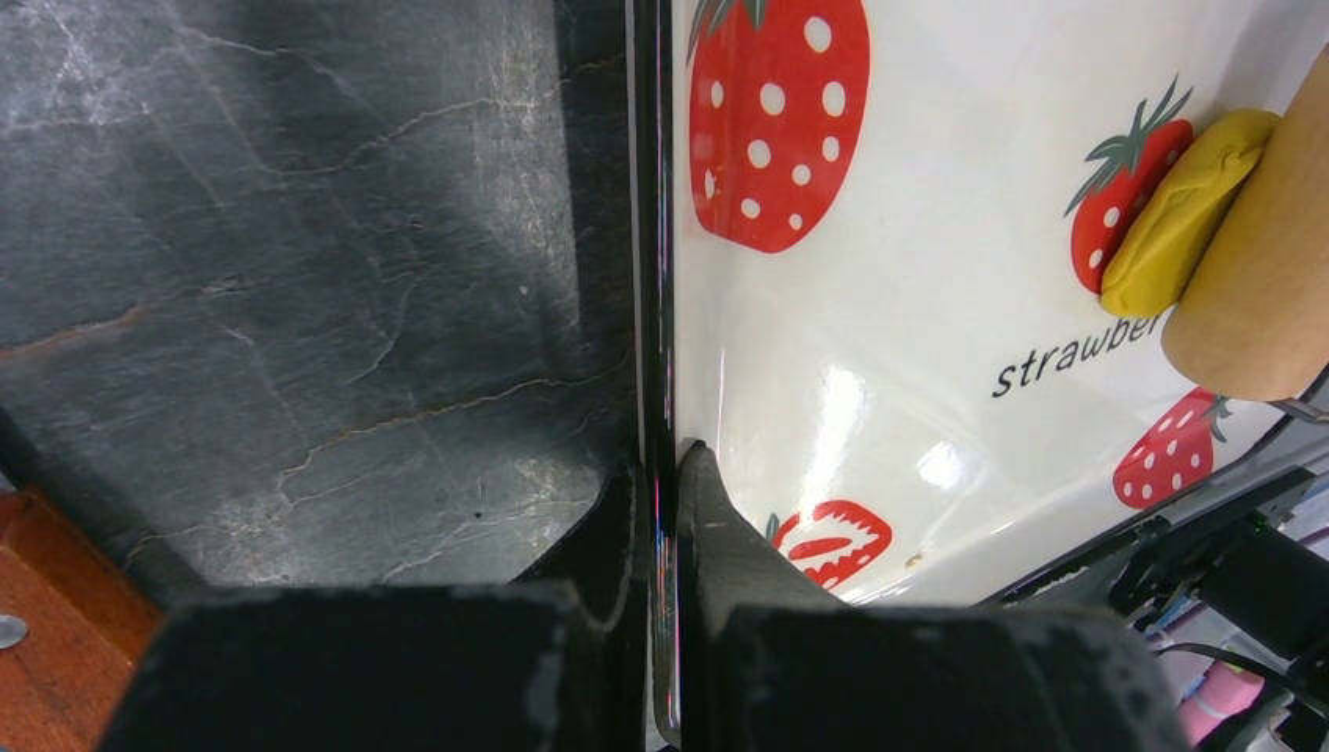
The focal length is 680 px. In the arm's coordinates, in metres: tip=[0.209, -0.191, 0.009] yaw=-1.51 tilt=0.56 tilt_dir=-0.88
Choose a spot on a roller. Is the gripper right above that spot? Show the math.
Roller: at (1248, 325)
Spot straight below the gripper: (656, 450)
Error right in the image ~ 0.168 m
Error up in the image ~ 0.008 m
Image right, in the arm's axes = (cos(yaw), sin(yaw)) = (cos(-1.51), sin(-1.51)) = (0.061, -0.998)
Image up, in the arm's axes = (-sin(yaw), cos(yaw)) = (0.998, 0.061)
Move = error right * image right + error up * image up = 0.168 * (0.061, -0.998) + 0.008 * (0.998, 0.061) = (0.018, -0.167) m
New position = tip + move = (0.209, -0.191) + (0.018, -0.167) = (0.227, -0.358) m
Length of the move = sqrt(0.018**2 + (-0.167)**2) = 0.168 m
Lined up (within 0.02 m)? 0.168 >= 0.02, so no
